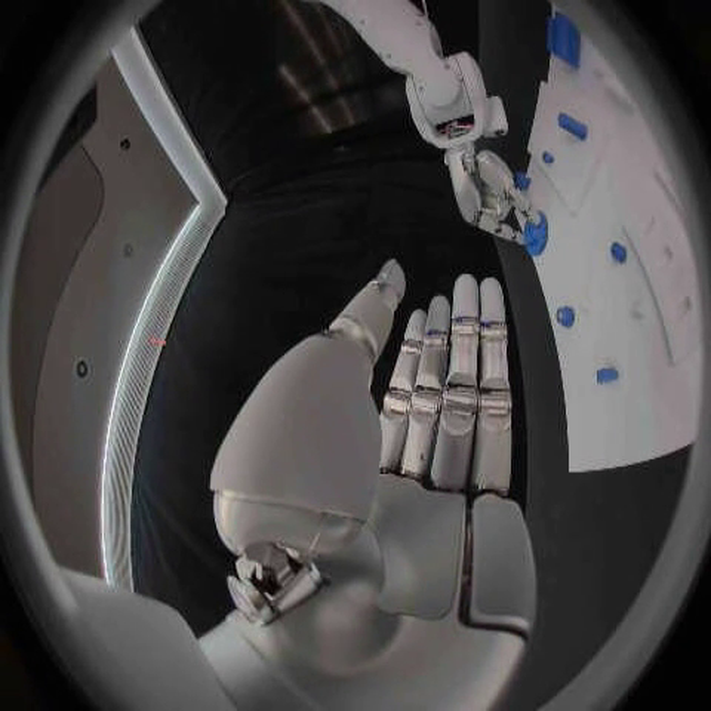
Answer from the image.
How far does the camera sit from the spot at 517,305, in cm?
Maybe 32.1 cm.
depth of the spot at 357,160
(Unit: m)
1.037 m, roughly.
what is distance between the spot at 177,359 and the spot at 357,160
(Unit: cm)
About 135.5 cm.
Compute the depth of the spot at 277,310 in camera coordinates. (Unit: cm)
Estimated at 71.7 cm.
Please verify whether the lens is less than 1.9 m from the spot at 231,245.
Yes
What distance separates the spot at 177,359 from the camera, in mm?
Its depth is about 773 mm.
